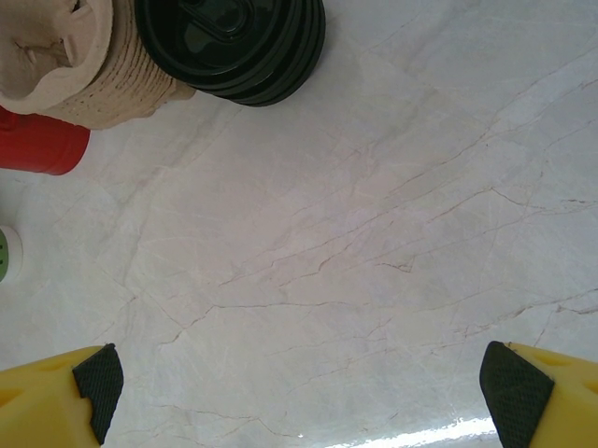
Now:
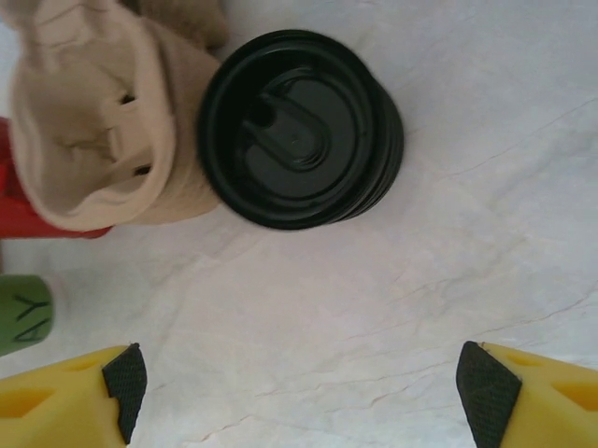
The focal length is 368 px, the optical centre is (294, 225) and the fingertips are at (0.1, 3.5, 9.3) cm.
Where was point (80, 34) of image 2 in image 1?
out of view
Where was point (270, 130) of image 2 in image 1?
[203, 8]
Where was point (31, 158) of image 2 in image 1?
out of view
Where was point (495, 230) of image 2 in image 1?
[410, 88]
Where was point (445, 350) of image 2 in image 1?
[377, 204]
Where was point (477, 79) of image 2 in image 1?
out of view
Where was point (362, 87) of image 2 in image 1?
out of view
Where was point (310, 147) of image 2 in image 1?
[237, 19]
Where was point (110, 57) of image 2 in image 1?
out of view
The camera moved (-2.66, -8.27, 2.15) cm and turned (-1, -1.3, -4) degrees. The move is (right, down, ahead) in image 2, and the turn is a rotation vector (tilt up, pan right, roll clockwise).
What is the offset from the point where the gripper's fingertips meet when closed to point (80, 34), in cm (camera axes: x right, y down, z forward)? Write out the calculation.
Match in image 1: out of view, so can't triangulate
Estimated depth: about 18.4 cm
Right of the camera: about -10.8 cm
Down from the camera: about -9.7 cm
Offset = (right, down, depth) - fingertips = (-10.8, -9.7, 18.4) - (0.1, 3.5, 9.3) = (-10.9, -13.2, 9.1) cm
If I closed now, would that point be between the fingertips? no
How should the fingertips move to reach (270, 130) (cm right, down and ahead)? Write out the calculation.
Match in image 1: (203, 8)
Lens distortion: small
Without the rotation = (203, 8) rotated by (1, 1.3, 4) degrees = (227, -5)
Parallax in y = -5 - 130 = -135 px
Pixels from centre = -5 - 225 = -230 px
Depth = (focal length * move down - pixels from centre * move ahead) / parallax = (368 * (-8.27) - (-230) * 2.15) / (-135) = (-3043.36 - (-494.5)) / (-135) = -2548.86 / (-135) = 18.9 cm
Right of the camera = (x - centre x) * depth / focal length = (270 - 294) * 18.9 / 368 = -1.2 cm
Down from the camera = (y - centre y) * depth / focal length = (130 - 225) * 18.9 / 368 = -4.9 cm
Offset = (right, down, depth) - fingertips = (-1.2, -4.9, 18.9) - (0.1, 3.5, 9.3) = (-1.3, -8.4, 9.6) cm
If I closed now, would that point be between the fingertips? no
